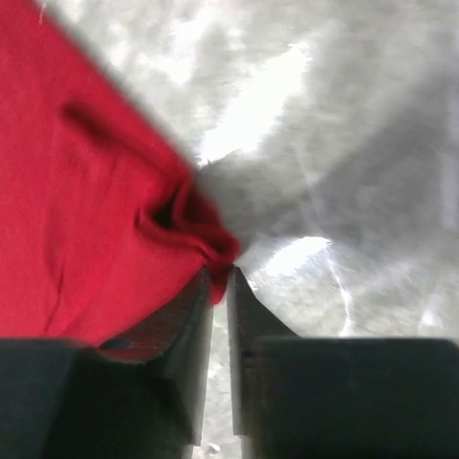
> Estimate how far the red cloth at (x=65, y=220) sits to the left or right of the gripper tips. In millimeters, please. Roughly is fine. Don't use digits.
Eighty-one millimetres to the left
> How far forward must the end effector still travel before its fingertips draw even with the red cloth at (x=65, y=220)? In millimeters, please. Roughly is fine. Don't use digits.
Forty-four millimetres
